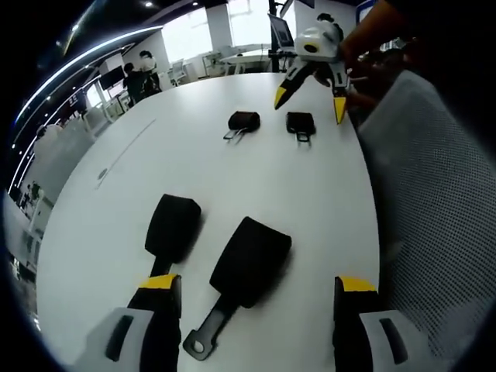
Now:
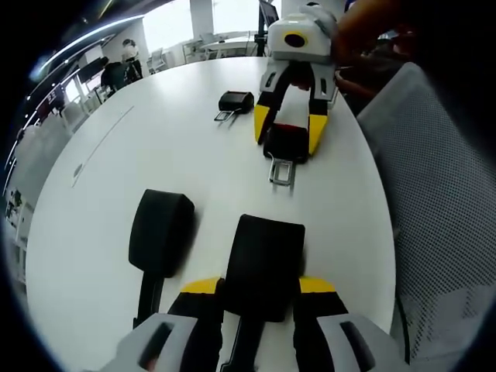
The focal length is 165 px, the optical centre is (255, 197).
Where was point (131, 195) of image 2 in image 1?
[151, 199]
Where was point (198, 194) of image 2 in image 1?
[205, 200]
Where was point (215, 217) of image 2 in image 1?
[217, 219]
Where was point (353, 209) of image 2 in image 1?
[340, 218]
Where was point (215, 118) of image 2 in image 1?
[224, 137]
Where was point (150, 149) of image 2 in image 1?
[169, 161]
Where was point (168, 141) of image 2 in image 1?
[184, 154]
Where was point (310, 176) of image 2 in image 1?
[302, 187]
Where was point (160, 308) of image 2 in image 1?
hidden
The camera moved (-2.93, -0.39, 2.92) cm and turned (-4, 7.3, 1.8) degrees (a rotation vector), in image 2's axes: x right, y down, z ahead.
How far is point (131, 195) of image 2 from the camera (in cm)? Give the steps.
Same point in image 1: (151, 199)
Lens distortion: too large to triangulate
Estimated depth ≈ 16.8 cm
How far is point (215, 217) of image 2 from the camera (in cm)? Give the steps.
Same point in image 1: (217, 219)
Lens distortion: small
Without the rotation = (217, 219) rotated by (4, -7.3, -1.8) degrees = (195, 210)
Disparity in x = 195 − 215 = -20 px
Pixels from centre = 195 − 255 = -60 px
Depth = (focal length × move right − pixels from centre × move ahead) ÷ disparity = (165 × (-2.93) − (-60) × 2.92) ÷ (-20) = (-483.45 − (-175.2)) ÷ (-20) = -308.25 ÷ (-20) = 15.4 cm
